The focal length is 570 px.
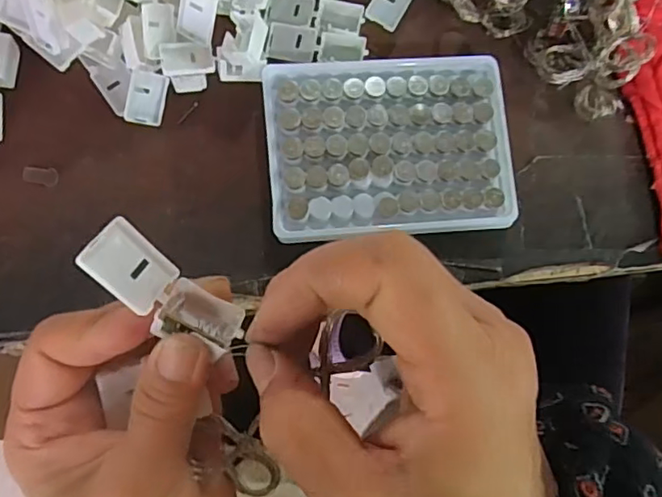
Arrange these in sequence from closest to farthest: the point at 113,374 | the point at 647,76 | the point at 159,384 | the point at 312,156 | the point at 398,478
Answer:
the point at 398,478, the point at 159,384, the point at 113,374, the point at 312,156, the point at 647,76

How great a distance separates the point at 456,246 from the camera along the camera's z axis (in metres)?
0.32

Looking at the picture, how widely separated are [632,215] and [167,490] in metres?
0.29

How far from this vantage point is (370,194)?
30.3 cm

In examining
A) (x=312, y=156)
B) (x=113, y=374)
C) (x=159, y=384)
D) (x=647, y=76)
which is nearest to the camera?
(x=159, y=384)

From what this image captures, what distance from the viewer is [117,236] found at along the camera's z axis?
17.7 cm

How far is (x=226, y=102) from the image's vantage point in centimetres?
31.6

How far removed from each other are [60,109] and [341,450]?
0.836ft

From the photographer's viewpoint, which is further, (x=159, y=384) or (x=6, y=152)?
(x=6, y=152)

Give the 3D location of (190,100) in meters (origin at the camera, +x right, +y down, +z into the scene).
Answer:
(-0.077, -0.082, 0.314)

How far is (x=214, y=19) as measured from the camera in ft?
0.97

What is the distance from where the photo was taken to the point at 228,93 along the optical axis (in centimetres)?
31.5

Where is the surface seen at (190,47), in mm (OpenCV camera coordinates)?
(-75, -108, 305)

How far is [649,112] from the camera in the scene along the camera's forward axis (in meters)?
0.33

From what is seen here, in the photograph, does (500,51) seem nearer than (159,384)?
No

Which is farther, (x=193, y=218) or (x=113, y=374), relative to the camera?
(x=193, y=218)

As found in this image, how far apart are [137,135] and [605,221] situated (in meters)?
0.27

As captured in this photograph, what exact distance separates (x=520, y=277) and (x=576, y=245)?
0.04m

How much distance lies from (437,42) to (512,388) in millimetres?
243

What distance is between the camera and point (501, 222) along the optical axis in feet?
1.02

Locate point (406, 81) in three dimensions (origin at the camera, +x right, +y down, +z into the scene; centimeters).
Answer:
(4.1, -9.1, 31.0)

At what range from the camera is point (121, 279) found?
177 millimetres

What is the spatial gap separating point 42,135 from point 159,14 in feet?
0.30
